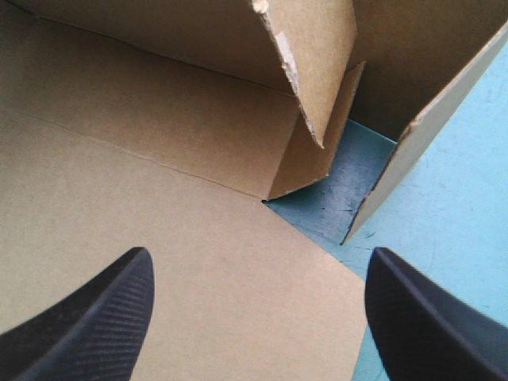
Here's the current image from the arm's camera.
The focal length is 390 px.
I need to move sideways to line up with the box at pixel (167, 115), and the move is 7.7cm left.
Counting only the direction the gripper points, the box at pixel (167, 115) is ahead of the jaw tips by 23.5cm.
